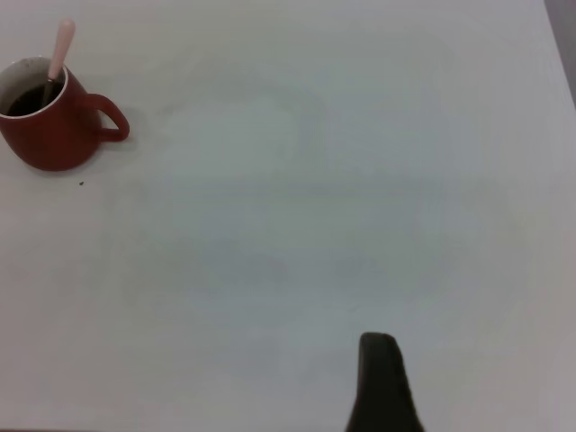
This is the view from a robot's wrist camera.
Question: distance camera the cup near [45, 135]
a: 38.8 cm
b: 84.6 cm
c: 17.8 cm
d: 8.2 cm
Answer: a

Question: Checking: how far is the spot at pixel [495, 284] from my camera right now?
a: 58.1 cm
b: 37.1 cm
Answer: b

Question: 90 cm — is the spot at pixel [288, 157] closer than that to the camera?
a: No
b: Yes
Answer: b

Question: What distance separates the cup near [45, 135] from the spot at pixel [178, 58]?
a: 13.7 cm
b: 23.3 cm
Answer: a

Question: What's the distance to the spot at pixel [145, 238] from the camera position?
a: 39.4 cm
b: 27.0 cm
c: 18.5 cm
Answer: a

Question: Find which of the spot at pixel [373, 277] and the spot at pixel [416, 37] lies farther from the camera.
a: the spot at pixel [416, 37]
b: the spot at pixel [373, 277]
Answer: a

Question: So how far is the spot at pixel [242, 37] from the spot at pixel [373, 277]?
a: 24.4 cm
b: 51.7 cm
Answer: a

